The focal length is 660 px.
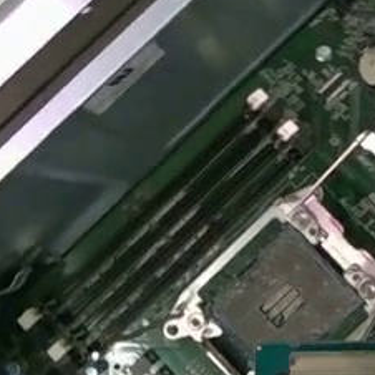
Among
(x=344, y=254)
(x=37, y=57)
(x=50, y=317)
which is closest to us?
(x=37, y=57)

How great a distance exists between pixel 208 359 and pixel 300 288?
5.6cm

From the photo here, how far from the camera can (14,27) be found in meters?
0.368

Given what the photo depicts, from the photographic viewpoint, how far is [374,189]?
1.015ft

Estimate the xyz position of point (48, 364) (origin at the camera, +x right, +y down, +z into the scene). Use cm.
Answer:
(-6.5, 8.5, 33.7)

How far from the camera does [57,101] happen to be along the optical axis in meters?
0.183

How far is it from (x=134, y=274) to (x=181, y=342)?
0.130ft

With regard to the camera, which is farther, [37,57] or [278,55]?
[278,55]

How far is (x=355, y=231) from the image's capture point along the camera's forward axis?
310mm

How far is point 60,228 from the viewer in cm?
32.1

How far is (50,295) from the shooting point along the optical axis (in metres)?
0.336

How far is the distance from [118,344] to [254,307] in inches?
2.69

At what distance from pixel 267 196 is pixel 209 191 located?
0.028 meters

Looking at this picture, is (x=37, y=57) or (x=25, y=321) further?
(x=25, y=321)

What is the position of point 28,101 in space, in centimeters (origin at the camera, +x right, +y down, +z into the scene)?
(-4.1, -2.3, 18.4)

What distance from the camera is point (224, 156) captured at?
0.322 metres

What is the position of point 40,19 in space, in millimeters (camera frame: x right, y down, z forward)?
(-76, -89, 365)

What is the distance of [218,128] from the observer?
0.325 meters

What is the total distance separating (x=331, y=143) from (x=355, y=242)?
50mm

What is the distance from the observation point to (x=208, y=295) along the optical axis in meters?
0.321

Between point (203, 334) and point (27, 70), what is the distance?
0.177 meters

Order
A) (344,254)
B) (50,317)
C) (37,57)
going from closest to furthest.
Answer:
(37,57)
(344,254)
(50,317)

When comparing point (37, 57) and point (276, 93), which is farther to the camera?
point (276, 93)
